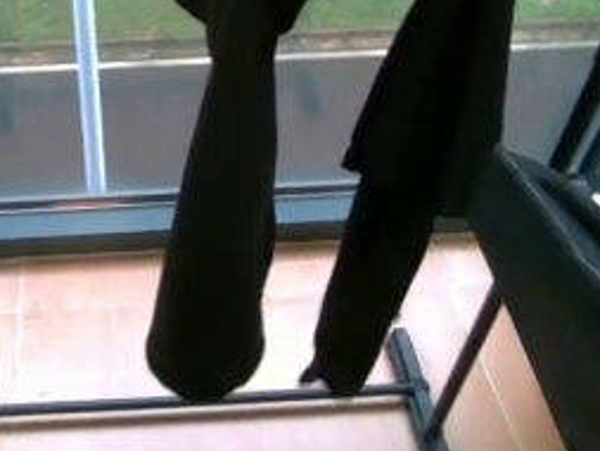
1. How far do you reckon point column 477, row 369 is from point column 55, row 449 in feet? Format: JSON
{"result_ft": 2.5}
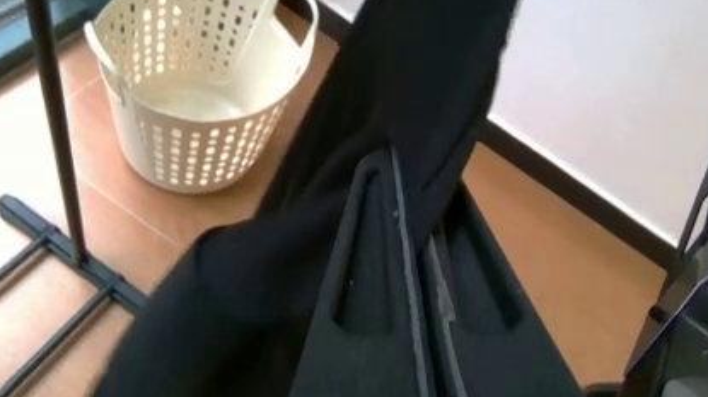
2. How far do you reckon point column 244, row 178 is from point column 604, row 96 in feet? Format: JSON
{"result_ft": 3.0}
